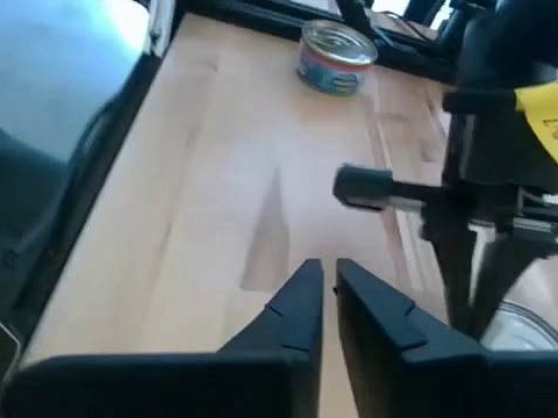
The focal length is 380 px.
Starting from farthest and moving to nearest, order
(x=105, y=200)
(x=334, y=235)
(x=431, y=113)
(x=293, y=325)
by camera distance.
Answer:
(x=431, y=113)
(x=334, y=235)
(x=105, y=200)
(x=293, y=325)

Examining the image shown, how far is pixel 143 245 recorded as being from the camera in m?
0.247

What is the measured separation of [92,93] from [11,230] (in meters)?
0.148

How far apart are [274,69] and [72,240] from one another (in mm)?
287

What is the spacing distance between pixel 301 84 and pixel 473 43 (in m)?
0.224

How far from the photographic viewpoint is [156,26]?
38.1 centimetres

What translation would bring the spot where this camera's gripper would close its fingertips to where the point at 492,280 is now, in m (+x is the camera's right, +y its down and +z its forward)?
(0.102, 0.021, 0.094)

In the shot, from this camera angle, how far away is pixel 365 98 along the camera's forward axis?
0.435 metres

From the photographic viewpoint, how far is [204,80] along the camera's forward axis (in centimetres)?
37.9

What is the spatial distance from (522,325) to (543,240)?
0.387ft

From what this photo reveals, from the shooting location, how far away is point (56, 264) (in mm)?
225

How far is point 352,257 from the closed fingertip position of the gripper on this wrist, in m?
0.175

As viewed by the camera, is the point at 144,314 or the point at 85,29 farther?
the point at 85,29

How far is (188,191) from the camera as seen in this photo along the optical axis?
0.284 metres

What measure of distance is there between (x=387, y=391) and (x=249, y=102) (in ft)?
1.121

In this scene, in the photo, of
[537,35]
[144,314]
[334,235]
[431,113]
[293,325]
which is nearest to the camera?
[293,325]

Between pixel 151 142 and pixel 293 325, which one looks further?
pixel 151 142

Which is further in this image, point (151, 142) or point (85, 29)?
point (85, 29)

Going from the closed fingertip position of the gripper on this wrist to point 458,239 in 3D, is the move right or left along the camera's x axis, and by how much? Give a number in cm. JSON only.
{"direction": "right", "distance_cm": 8.7}

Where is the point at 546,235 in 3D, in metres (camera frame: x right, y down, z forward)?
(0.141, 0.014, 0.191)

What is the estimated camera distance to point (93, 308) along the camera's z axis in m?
0.215

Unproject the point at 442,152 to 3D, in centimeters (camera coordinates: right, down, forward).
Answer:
(17.6, -6.1, 39.8)

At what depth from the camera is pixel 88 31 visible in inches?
15.19

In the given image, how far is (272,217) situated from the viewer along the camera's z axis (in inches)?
11.27

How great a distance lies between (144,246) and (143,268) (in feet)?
0.054

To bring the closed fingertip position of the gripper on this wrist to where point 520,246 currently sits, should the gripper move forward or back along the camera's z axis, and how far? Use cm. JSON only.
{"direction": "forward", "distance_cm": 8.7}

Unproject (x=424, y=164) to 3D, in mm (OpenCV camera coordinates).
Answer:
(148, -45, 377)
